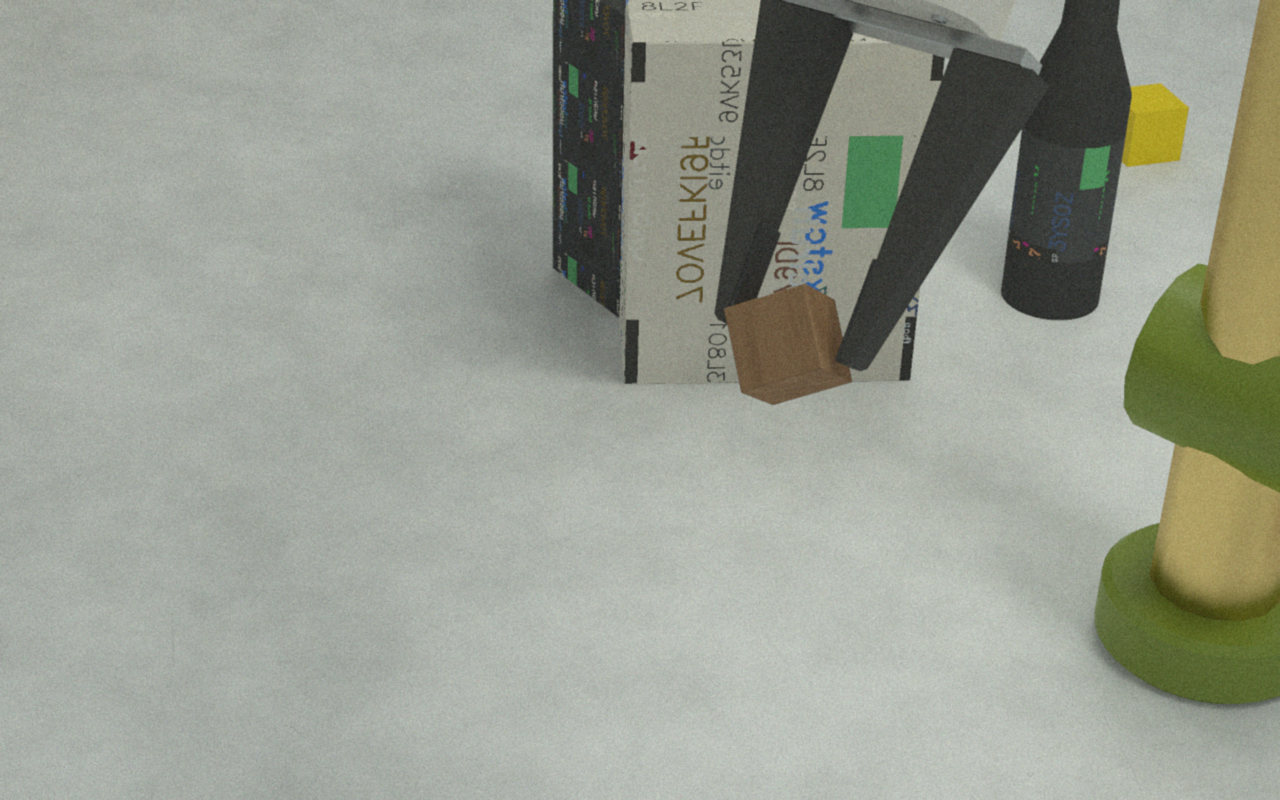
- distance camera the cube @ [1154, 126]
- 1.5 metres
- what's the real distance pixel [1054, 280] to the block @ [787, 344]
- 0.7 metres
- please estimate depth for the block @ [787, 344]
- 0.7 metres
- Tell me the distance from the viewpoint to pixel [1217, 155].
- 1.5 metres
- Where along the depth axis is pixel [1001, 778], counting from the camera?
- 1.0 metres
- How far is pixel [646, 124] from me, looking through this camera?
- 1.1 metres
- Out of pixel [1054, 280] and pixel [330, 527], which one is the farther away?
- pixel [1054, 280]
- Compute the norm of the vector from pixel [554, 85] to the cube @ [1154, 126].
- 0.4 metres
